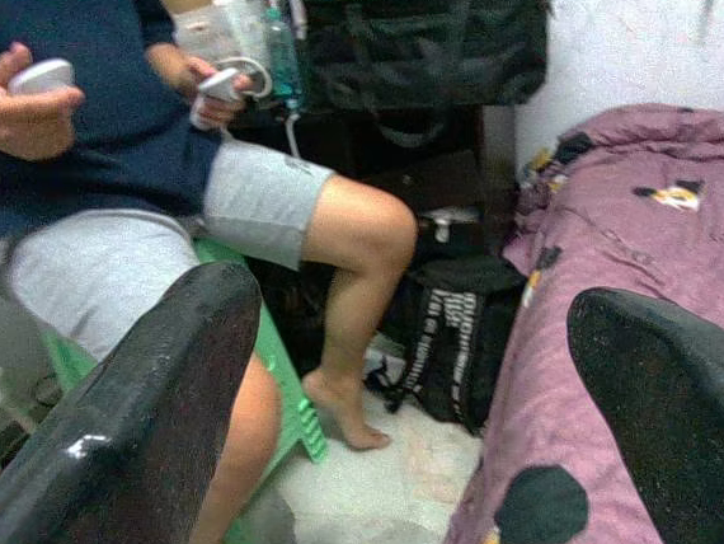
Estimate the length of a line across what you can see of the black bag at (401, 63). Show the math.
Real size ≈ 45.9 cm
Edge pixels: (304, 76), (546, 45)
Size in pixels = √((546 - 304)² + (76 - 45)²) = 244 px
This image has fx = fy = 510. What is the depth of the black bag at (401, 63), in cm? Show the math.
Distance from the camera = focal length × real size / size in pixels = 510 × 45.9 / 244 = 95.9 cm
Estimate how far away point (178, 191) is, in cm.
70.3
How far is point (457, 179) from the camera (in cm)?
102.0
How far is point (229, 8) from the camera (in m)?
1.161
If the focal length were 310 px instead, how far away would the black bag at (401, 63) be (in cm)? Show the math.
Distance from the camera = focal length × real size / size in pixels = 310 × 45.9 / 244 = 58.3 cm
